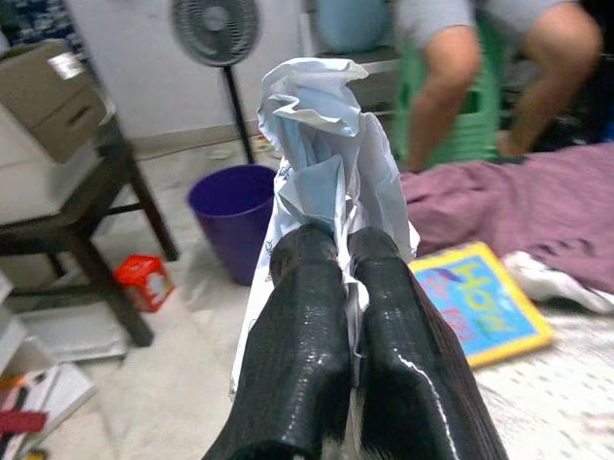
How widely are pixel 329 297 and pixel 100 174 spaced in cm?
102.0

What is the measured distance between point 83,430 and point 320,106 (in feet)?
3.431

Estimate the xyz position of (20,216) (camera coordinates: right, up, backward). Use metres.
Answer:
(-0.593, 0.027, -0.819)

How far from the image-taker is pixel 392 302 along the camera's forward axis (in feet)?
0.210

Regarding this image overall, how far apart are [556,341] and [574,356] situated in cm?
2.4

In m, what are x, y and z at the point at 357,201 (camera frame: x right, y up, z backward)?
(0.013, 0.007, -0.102)

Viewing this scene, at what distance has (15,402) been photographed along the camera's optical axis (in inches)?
35.88

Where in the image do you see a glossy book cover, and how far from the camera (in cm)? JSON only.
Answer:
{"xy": [482, 303], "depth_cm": 50.5}

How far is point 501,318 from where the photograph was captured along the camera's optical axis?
1.592ft

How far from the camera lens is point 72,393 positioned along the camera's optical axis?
36.64 inches

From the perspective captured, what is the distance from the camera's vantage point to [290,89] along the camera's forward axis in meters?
0.093

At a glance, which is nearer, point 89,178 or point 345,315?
point 345,315

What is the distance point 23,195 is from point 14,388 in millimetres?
480

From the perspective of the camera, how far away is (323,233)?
3.64 inches

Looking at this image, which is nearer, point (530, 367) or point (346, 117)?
point (346, 117)

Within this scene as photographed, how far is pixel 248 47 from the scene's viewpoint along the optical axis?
1100mm

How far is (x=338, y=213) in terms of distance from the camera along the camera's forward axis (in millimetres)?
94

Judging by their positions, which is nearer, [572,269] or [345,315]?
[345,315]

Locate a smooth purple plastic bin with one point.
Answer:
[234, 215]
